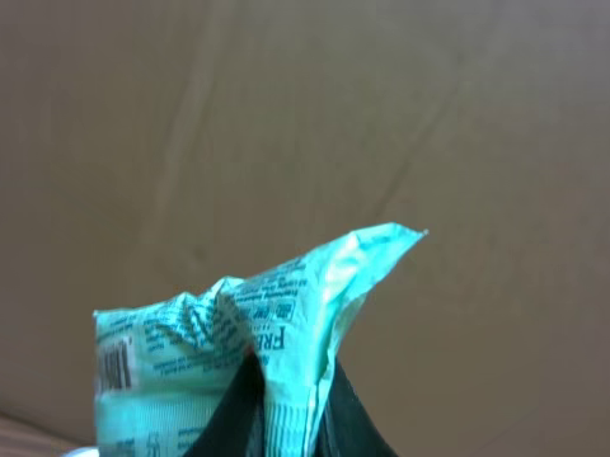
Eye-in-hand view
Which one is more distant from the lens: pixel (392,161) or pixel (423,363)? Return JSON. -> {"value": "pixel (423,363)"}
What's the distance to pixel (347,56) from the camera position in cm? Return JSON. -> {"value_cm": 23}
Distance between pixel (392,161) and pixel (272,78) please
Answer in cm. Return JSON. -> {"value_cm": 9}
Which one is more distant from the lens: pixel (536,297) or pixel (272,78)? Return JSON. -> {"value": "pixel (536,297)"}
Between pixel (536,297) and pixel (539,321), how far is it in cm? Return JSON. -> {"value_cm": 2}
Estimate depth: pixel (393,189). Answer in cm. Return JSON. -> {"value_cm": 26}
